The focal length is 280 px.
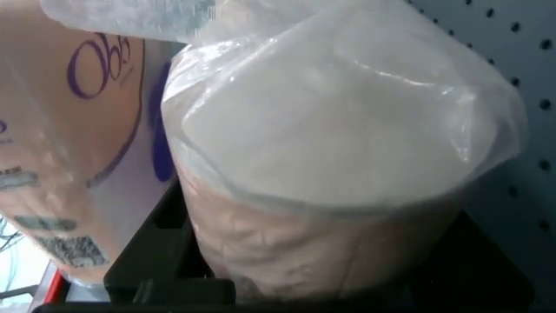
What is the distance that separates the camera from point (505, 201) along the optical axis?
183 millimetres

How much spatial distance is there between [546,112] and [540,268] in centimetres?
9.1

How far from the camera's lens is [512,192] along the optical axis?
0.181 metres

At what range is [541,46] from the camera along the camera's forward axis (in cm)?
17.2

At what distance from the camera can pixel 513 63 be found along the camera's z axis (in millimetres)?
186

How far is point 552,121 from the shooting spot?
16.2 cm

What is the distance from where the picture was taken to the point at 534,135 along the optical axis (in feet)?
0.559

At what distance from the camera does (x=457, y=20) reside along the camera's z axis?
0.233 m

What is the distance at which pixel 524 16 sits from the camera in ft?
0.595

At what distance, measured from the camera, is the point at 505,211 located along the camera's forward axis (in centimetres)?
18.2

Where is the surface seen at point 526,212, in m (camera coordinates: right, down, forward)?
(0.151, 0.034, 0.171)

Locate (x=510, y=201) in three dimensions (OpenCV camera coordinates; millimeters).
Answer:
(149, 28, 180)

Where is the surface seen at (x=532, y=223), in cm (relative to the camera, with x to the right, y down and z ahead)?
(15.2, 3.9, 16.7)
